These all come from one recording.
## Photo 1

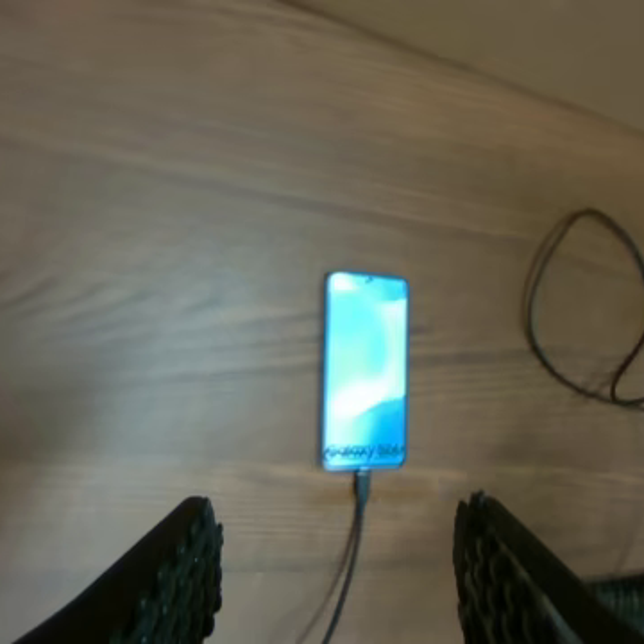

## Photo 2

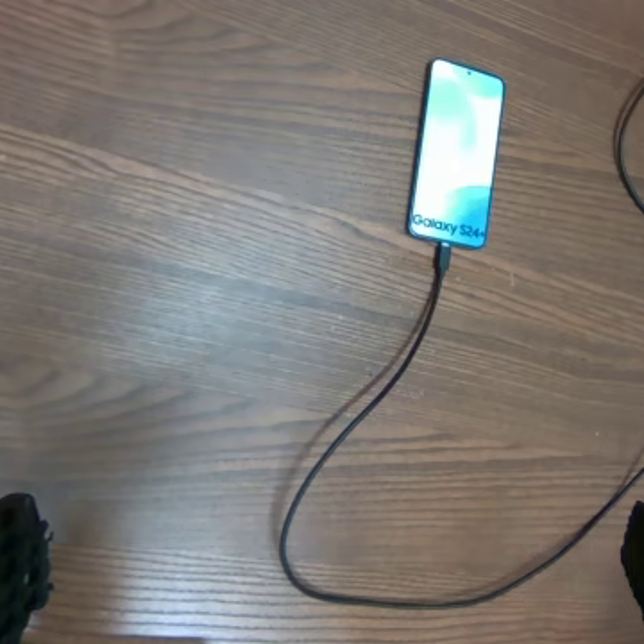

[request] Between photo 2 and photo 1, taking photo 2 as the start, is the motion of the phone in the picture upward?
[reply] No
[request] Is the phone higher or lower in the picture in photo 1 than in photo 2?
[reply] Lower
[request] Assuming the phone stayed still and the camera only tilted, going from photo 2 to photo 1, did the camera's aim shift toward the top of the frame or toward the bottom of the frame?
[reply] Toward the top of the frame
